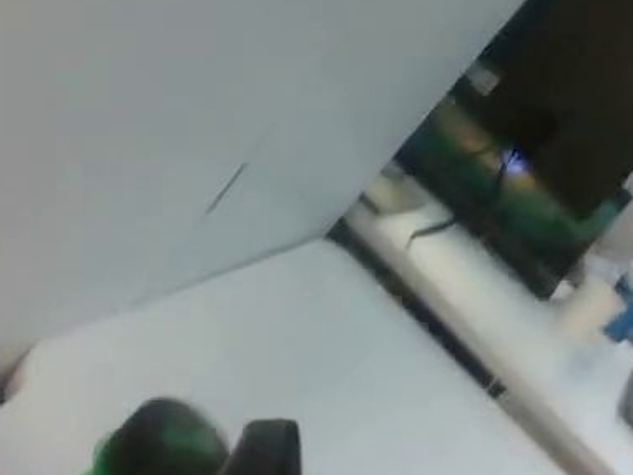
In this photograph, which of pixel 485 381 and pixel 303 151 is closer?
pixel 303 151

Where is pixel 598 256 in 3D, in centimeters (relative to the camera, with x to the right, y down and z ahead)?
(39.5, 2.7, 142.6)

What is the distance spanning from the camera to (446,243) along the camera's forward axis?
1.269 metres

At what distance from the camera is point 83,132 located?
468mm

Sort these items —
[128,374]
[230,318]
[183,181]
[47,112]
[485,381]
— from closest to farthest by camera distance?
[47,112], [183,181], [128,374], [230,318], [485,381]

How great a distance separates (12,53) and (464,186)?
102.5 cm

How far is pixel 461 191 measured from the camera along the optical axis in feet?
4.453

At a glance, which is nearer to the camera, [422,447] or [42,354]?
[42,354]

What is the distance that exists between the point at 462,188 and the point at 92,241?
2.812ft

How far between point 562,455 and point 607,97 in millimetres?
451

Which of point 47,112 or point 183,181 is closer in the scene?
point 47,112

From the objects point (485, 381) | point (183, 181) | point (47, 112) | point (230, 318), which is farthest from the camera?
point (485, 381)

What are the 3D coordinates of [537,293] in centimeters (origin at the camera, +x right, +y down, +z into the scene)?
(29.7, 7.5, 137.1)

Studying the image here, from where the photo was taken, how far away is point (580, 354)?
1.285 metres

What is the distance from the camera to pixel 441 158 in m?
1.344

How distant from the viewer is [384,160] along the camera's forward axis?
0.975m

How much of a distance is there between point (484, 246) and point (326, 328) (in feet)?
1.649

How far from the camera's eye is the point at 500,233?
136.6 centimetres

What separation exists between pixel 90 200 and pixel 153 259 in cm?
13.5

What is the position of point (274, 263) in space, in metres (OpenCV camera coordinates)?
(-0.039, 0.024, 0.950)

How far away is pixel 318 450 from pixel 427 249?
1.579 ft

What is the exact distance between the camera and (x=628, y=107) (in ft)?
4.094

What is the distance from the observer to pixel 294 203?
806 millimetres
